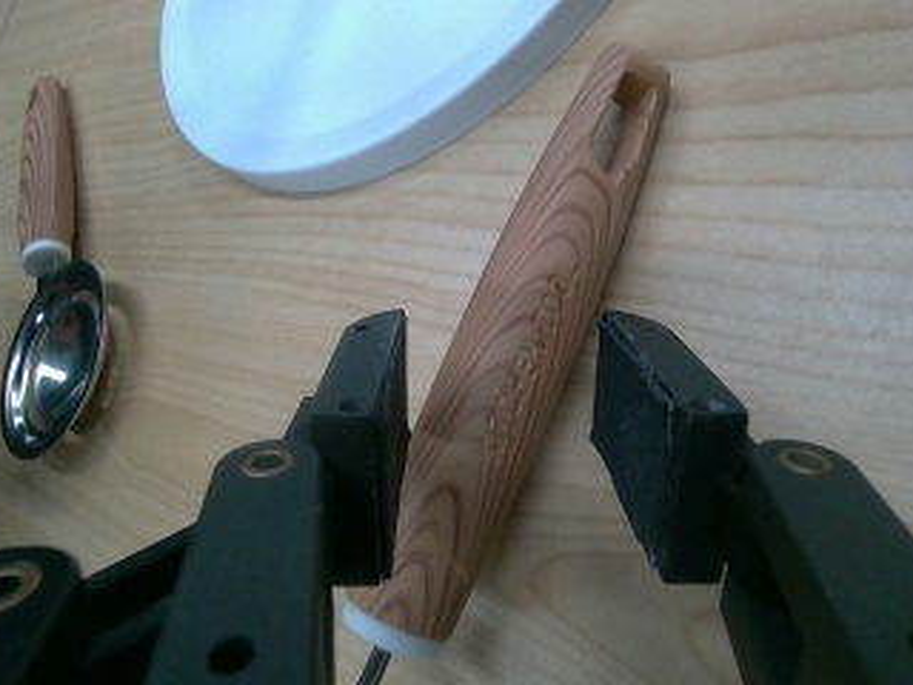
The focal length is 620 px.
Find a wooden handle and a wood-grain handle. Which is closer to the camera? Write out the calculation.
Wooden handle: pixel (44, 158), depth ≈ 26.5 cm
Wood-grain handle: pixel (526, 358), depth ≈ 11.5 cm
Compare the depths: 11.5 < 26.5
Closer: wood-grain handle
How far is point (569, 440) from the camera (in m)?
0.124
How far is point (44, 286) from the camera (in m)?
0.232
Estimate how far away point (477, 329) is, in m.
0.120
